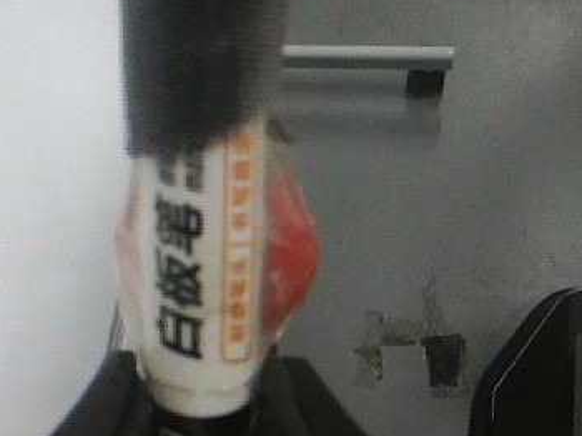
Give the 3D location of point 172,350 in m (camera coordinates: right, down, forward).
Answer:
(-0.015, 0.016, 0.100)

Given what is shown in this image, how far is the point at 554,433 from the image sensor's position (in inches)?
33.61

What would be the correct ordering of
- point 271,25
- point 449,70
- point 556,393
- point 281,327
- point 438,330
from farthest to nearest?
point 449,70 > point 438,330 > point 556,393 > point 281,327 > point 271,25

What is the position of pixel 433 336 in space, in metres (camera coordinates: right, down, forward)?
(0.179, 0.151, 1.058)

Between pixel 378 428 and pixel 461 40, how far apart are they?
57.7 cm

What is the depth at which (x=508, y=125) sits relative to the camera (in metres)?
1.165

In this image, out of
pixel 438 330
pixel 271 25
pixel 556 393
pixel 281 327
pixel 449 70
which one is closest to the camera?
pixel 271 25

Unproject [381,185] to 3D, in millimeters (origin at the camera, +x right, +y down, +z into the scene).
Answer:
(124, -45, 1148)

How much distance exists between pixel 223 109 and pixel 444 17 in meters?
1.221

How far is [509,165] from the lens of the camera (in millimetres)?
1141

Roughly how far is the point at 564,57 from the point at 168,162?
3.926ft

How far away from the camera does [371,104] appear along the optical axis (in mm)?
1200

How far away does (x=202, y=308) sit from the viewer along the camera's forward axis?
9.7cm

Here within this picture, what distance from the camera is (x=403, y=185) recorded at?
1.145 m

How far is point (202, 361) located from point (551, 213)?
106.8 cm

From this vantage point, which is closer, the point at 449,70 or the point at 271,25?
the point at 271,25

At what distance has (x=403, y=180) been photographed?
45.16 inches

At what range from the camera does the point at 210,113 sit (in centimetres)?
8.8

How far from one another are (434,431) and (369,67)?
49.3 centimetres

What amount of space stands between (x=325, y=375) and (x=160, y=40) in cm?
99.5

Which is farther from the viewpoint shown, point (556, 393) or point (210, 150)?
point (556, 393)

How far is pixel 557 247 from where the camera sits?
3.577 ft

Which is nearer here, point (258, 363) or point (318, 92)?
point (258, 363)
